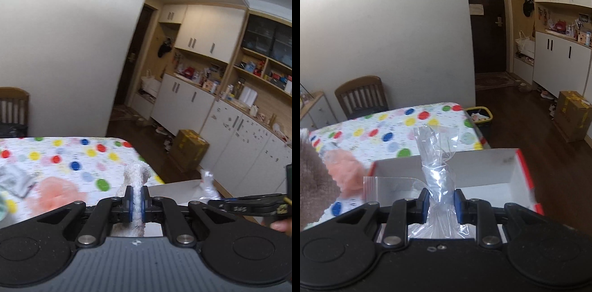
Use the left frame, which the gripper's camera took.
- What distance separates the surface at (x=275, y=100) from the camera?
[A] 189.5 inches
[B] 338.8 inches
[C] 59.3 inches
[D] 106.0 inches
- C
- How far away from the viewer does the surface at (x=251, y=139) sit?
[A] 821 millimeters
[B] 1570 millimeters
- B
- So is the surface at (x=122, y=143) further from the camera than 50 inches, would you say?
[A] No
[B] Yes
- A
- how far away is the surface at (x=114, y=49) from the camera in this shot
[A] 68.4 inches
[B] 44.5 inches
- B
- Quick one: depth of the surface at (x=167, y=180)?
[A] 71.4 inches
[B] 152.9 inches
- A
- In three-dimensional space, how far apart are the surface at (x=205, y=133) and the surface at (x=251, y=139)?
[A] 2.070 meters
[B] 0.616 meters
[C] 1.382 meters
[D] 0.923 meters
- B
